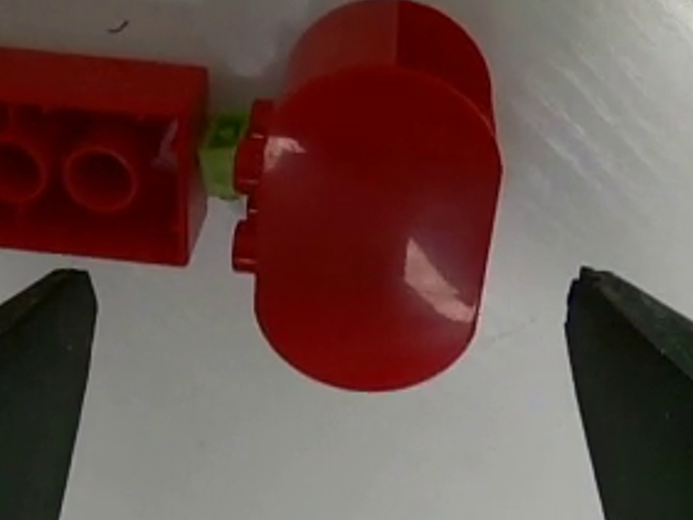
[request] In terms of depth, which comes first from the camera: the long red lego at (13,149) or pixel (235,511)?
[reply] The long red lego at (13,149), it seems.
[request] Can you tell how much farther the camera is from pixel (556,190) than from pixel (304,225)? No need to be exact.
[reply] About 3 cm.
[request] Identify whichever of the red round lego at (373,198) and pixel (319,437) lies farther from the camera.
[reply] Farther: pixel (319,437)
